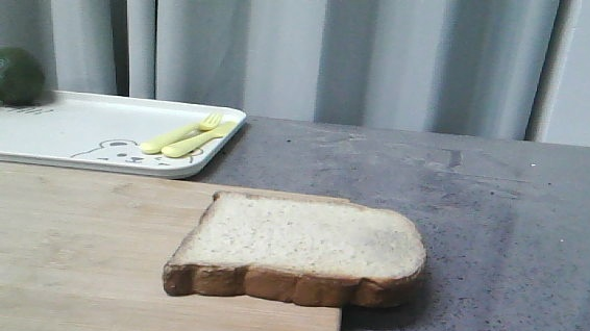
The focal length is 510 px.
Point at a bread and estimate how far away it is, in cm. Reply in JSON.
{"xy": [303, 245], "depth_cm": 29.4}
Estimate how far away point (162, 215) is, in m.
0.355
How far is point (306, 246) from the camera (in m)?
0.293
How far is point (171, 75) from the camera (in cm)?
72.0
